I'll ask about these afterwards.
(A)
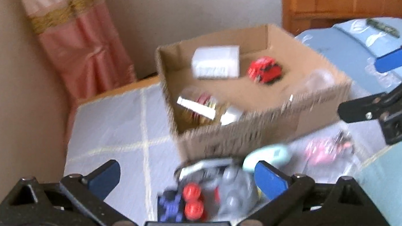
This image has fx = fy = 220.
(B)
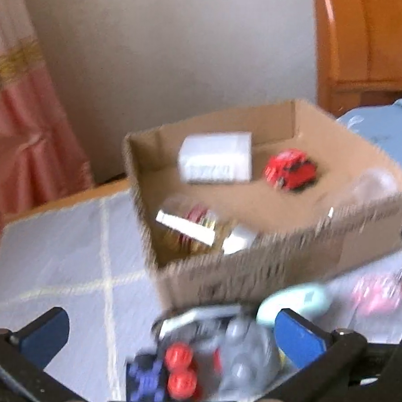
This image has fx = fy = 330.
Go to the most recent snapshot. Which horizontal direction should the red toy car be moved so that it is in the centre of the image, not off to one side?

Left

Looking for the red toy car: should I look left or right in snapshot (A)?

Right

